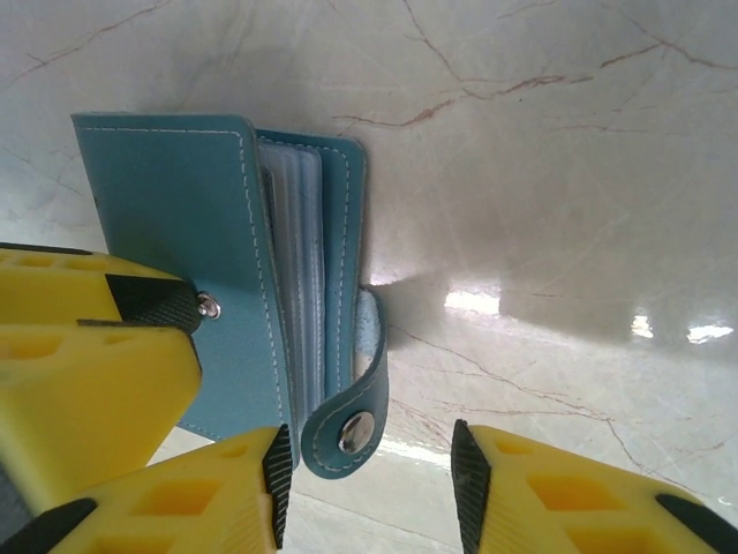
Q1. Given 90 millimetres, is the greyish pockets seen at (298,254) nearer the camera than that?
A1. no

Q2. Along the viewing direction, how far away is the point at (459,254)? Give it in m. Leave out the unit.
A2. 0.114

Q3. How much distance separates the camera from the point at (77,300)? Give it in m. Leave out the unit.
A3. 0.118

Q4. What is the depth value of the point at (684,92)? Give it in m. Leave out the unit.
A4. 0.083

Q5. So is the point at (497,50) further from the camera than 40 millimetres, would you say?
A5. yes

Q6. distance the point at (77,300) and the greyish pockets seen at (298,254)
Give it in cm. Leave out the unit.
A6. 6.0

